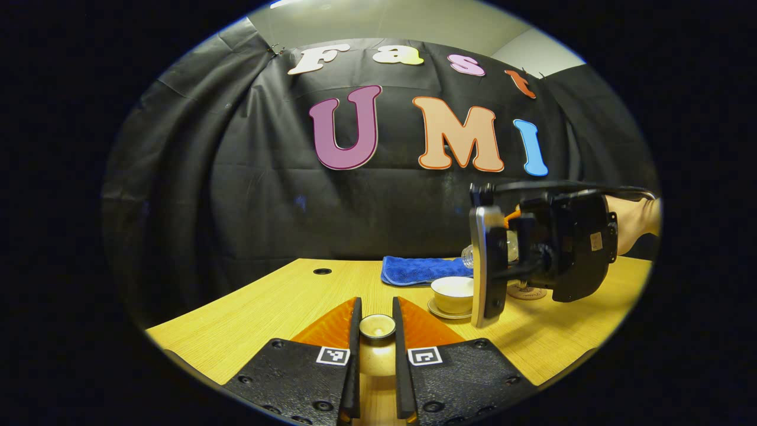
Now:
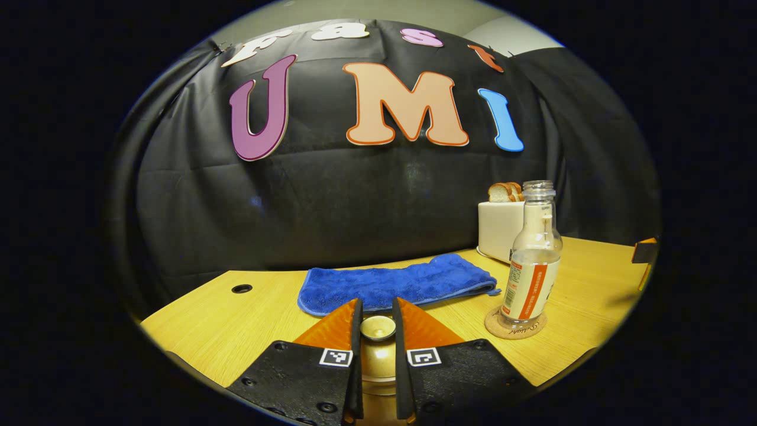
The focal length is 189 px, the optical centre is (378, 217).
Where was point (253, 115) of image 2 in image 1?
[338, 131]
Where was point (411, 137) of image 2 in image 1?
[463, 164]
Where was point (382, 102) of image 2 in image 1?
[443, 134]
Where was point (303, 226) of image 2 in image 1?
[376, 225]
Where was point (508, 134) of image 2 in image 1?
[536, 160]
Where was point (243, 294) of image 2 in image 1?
[326, 276]
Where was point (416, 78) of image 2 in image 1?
[466, 113]
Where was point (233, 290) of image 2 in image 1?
[314, 272]
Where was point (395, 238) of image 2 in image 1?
[445, 239]
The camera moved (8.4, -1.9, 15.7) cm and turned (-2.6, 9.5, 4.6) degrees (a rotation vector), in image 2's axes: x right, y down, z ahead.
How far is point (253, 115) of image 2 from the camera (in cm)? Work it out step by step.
Same point in image 1: (338, 131)
Lens distortion: too large to triangulate
Depth ≈ 34.4 cm
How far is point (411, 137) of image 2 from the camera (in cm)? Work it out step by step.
Same point in image 1: (463, 164)
Lens distortion: too large to triangulate
Depth ≈ 41.6 cm
